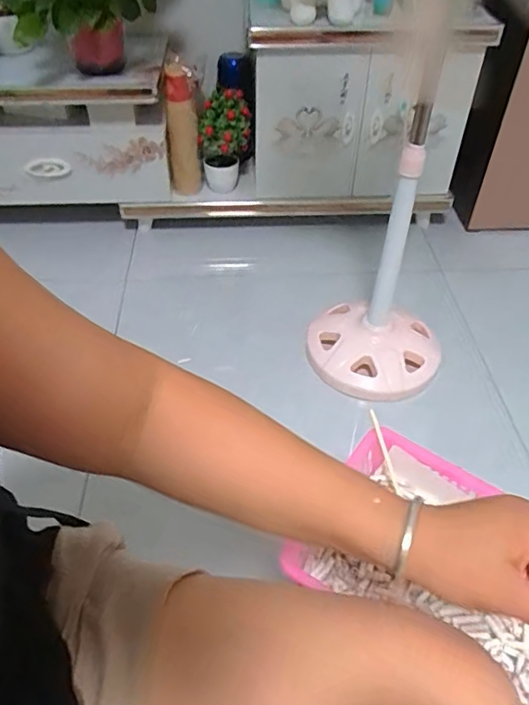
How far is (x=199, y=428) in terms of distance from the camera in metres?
0.391

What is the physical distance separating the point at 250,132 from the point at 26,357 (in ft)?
3.808

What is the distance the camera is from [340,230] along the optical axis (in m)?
1.458

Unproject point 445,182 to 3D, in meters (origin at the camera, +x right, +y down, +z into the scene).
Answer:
(0.476, -0.448, 1.448)

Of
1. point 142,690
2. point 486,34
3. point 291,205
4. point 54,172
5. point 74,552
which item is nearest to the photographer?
point 142,690

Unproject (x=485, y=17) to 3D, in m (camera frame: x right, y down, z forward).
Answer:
(0.447, -0.679, 1.099)

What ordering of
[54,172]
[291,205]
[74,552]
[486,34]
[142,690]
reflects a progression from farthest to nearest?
[291,205]
[54,172]
[486,34]
[74,552]
[142,690]

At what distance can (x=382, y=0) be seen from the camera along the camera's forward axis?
1.161 m

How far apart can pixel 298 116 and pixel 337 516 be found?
1094 millimetres

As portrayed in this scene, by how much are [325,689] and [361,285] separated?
1.180 m

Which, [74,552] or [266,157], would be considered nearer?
[74,552]

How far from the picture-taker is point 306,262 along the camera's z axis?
149.0 cm

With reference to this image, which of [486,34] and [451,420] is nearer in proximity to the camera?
[486,34]

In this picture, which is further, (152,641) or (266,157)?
(266,157)

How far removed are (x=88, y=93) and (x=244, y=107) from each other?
358 mm

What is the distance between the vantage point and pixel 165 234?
1539 mm

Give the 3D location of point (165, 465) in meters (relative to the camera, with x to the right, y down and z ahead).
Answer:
(-0.070, 0.079, 0.394)

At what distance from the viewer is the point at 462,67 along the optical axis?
1.210 m

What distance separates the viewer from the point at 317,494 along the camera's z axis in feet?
1.235

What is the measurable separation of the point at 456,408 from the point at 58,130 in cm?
126.6

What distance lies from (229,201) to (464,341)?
716mm

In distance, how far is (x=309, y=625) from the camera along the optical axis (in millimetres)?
377

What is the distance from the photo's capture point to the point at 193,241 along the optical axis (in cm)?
154.0
